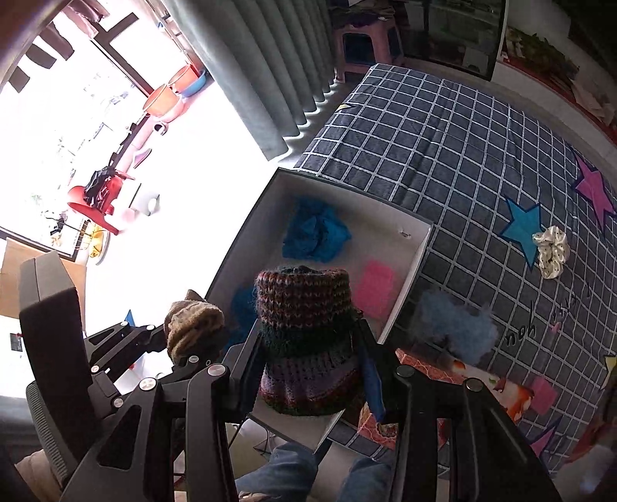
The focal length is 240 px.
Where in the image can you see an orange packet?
(504, 390)

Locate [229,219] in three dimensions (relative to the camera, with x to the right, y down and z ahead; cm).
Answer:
(-40.4, -21.9, 111.3)

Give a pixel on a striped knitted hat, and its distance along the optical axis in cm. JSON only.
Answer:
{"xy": [304, 331], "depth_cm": 9.2}

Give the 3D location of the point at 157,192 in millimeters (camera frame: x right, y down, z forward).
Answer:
(-1055, -492, 1339)

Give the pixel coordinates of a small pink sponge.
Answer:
(544, 393)

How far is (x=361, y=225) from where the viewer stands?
326 millimetres

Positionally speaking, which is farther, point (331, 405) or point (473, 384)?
point (331, 405)

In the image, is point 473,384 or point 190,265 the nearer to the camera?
point 473,384

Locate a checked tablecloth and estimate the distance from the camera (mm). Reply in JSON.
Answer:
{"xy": [443, 135], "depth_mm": 342}

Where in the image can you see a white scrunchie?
[551,251]

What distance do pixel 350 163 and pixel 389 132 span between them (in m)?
0.106

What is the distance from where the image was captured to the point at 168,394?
0.064 m

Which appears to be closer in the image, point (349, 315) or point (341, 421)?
point (349, 315)

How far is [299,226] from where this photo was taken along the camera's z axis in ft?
1.036

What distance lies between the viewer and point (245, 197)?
1.117 metres

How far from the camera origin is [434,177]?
33.5 cm

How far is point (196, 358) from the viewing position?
13.8 cm

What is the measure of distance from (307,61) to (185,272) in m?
1.236

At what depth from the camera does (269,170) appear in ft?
3.679

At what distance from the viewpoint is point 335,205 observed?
313mm

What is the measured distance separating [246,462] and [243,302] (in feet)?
3.050

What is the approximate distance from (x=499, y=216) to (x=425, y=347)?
24.5 centimetres
